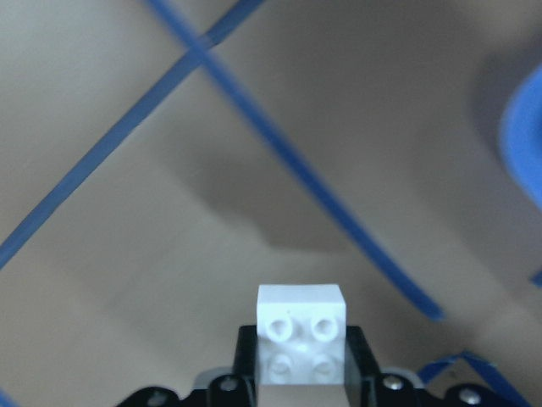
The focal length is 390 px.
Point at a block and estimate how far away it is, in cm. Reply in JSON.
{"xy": [301, 318], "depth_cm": 14.6}
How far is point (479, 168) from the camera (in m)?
0.227
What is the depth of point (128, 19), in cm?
22.4
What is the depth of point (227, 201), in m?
0.237
